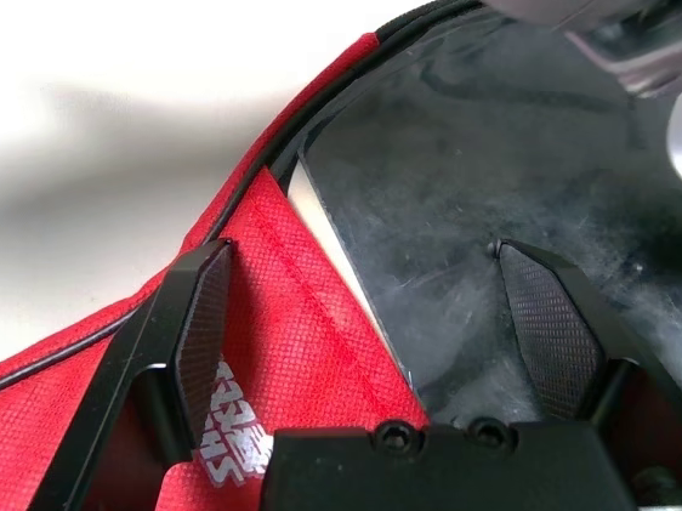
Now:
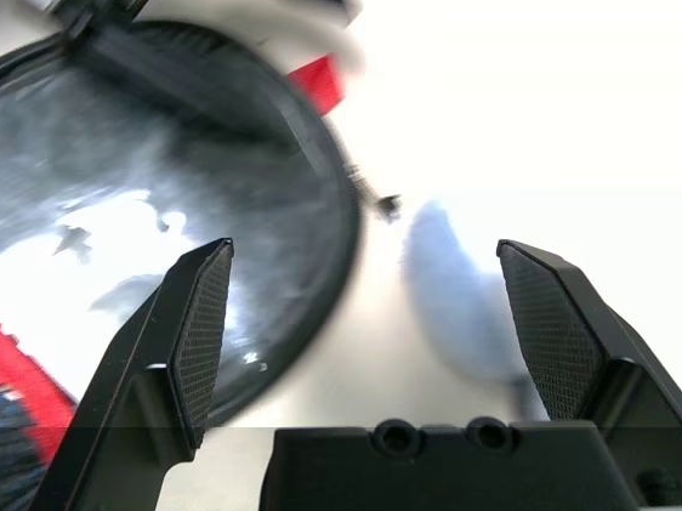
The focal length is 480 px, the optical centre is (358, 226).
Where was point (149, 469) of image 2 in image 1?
on the gripper
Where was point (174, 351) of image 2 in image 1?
on the gripper
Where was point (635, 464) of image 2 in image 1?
on the gripper
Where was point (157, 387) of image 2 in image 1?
on the gripper
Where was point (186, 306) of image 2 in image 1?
on the gripper
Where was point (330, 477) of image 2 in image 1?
on the gripper
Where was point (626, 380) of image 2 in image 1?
on the gripper
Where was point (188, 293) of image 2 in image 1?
on the gripper
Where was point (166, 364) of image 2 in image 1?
on the gripper
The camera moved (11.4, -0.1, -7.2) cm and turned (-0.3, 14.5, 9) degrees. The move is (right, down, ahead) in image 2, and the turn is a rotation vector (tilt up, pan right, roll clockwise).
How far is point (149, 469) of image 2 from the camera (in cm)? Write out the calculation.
Match in image 1: it moves with the camera, so can't triangulate
Depth by eye ≈ 8.2 cm
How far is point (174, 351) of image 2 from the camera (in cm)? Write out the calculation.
Match in image 1: it moves with the camera, so can't triangulate
Depth by eye ≈ 8.2 cm
